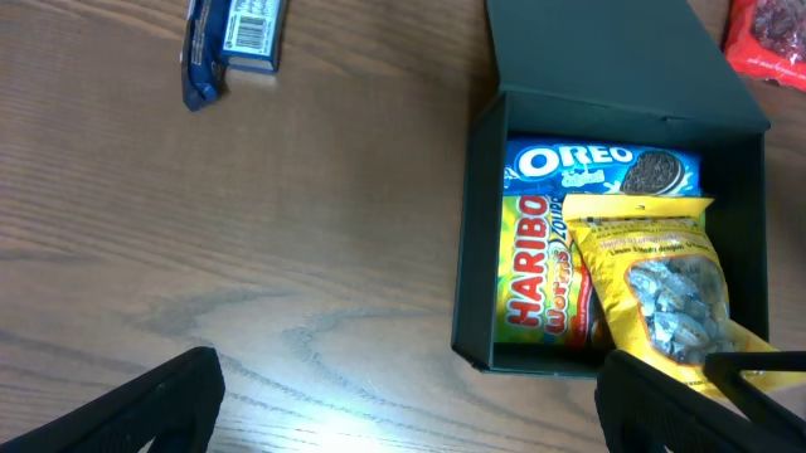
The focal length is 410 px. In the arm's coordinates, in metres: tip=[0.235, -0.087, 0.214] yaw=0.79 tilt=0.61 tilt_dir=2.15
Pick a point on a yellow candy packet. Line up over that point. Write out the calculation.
Yellow candy packet: at (650, 258)
Spot straight below the gripper: (360, 310)
Offset right in the picture ~ 0.201 m
Offset up in the picture ~ 0.042 m
Picture right, in the arm's axes = (cos(yaw), sin(yaw)) = (cos(0.79), sin(0.79)) = (0.704, 0.710)
Picture up, in the arm's axes = (-sin(yaw), cos(yaw)) = (-0.710, 0.704)
Move = offset right * picture right + offset up * picture up = 0.201 * (0.704, 0.710) + 0.042 * (-0.710, 0.704) = (0.112, 0.172) m
New position = tip + move = (0.235, -0.087) + (0.112, 0.172) = (0.347, 0.085) m
Length of the move = sqrt(0.112**2 + 0.172**2) = 0.205 m
Already lined up (within 0.02 m)? 0.205 >= 0.02, so no
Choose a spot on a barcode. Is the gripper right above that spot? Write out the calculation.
Barcode: at (249, 38)
Spot straight below the gripper: (360, 310)
Offset right in the picture ~ -0.091 m
Offset up in the picture ~ 0.204 m
Picture right, in the arm's axes = (cos(yaw), sin(yaw)) = (cos(0.79), sin(0.79)) = (0.704, 0.710)
Picture up, in the arm's axes = (-sin(yaw), cos(yaw)) = (-0.710, 0.704)
Move = offset right * picture right + offset up * picture up = -0.091 * (0.704, 0.710) + 0.204 * (-0.710, 0.704) = (-0.209, 0.079) m
New position = tip + move = (0.235, -0.087) + (-0.209, 0.079) = (0.026, -0.008) m
Length of the move = sqrt((-0.209)**2 + 0.079**2) = 0.223 m
Lined up (within 0.02 m)? 0.223 >= 0.02, so no
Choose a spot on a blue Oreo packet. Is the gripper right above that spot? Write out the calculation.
Blue Oreo packet: at (556, 167)
Spot straight below the gripper: (360, 310)
Offset right in the picture ~ 0.138 m
Offset up in the picture ~ 0.108 m
Picture right, in the arm's axes = (cos(yaw), sin(yaw)) = (cos(0.79), sin(0.79)) = (0.704, 0.710)
Picture up, in the arm's axes = (-sin(yaw), cos(yaw)) = (-0.710, 0.704)
Move = offset right * picture right + offset up * picture up = 0.138 * (0.704, 0.710) + 0.108 * (-0.710, 0.704) = (0.020, 0.174) m
New position = tip + move = (0.235, -0.087) + (0.020, 0.174) = (0.255, 0.087) m
Length of the move = sqrt(0.020**2 + 0.174**2) = 0.175 m
Lined up (within 0.02 m)? 0.175 >= 0.02, so no
